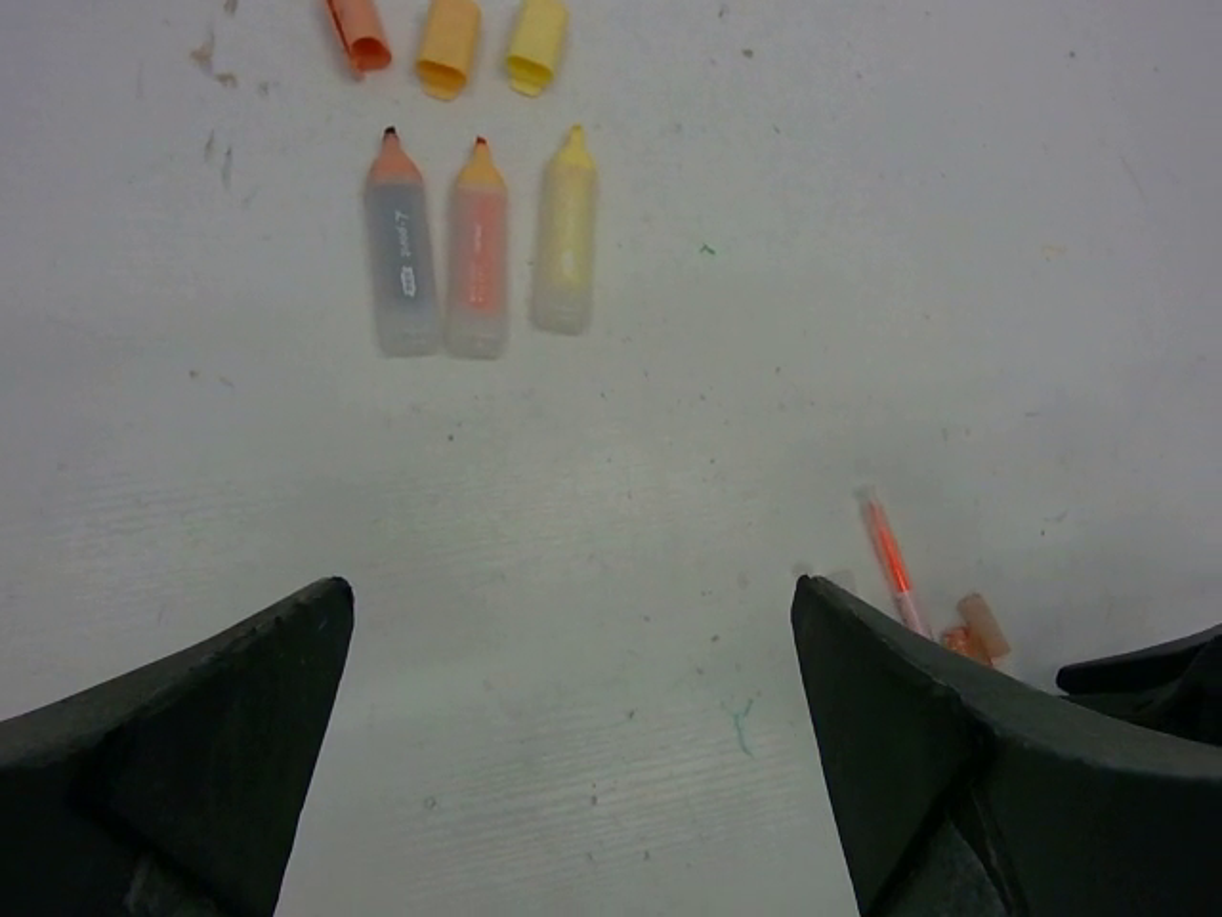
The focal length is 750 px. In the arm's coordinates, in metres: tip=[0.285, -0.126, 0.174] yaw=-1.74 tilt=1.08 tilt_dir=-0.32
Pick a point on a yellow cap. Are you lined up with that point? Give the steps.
Yellow cap: at (537, 42)
Spot straight below the gripper: (487, 609)
Offset right in the image ≈ 0.009 m
Offset up in the image ≈ 0.259 m
Image right, in the arm's axes = (cos(yaw), sin(yaw)) = (cos(-1.74), sin(-1.74)) = (-0.168, -0.986)
Image up, in the arm's axes = (-sin(yaw), cos(yaw)) = (0.986, -0.168)
Move = offset right * image right + offset up * image up = 0.009 * (-0.168, -0.986) + 0.259 * (0.986, -0.168) = (0.254, -0.052) m
Target = tip + move = (0.285, -0.126) + (0.254, -0.052) = (0.539, -0.178) m
Length of the move = sqrt(0.254^2 + (-0.052)^2) = 0.259 m
Lined up (within 0.02 m)? 0.259 >= 0.02, so no
